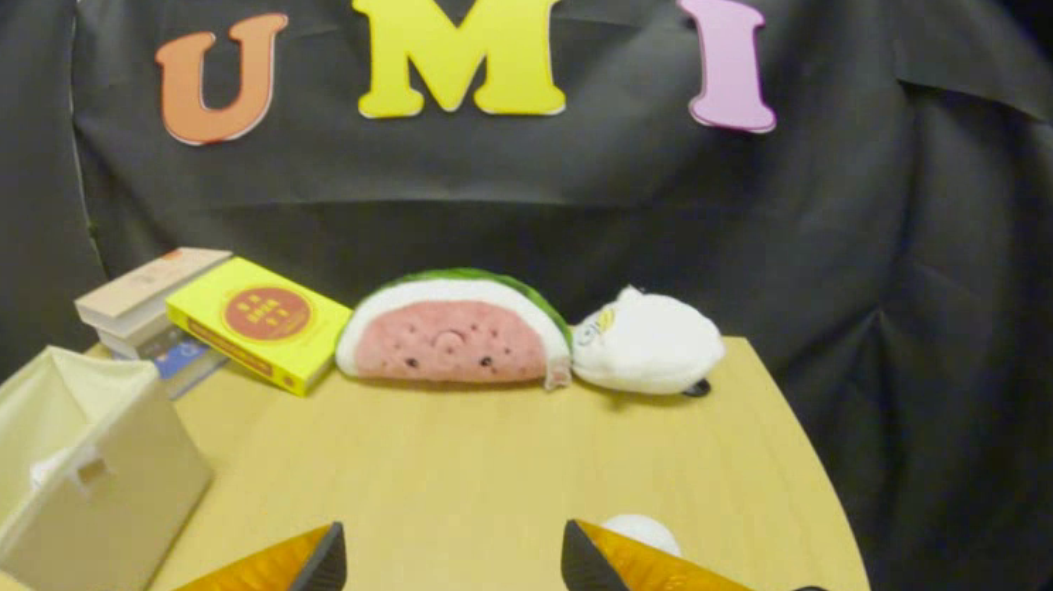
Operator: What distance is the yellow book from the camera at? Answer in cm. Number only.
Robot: 59.4
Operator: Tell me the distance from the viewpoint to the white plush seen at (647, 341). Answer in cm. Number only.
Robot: 48.8
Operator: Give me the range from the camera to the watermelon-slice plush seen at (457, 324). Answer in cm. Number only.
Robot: 51.7
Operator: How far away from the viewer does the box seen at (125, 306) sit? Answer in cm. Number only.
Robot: 53.8
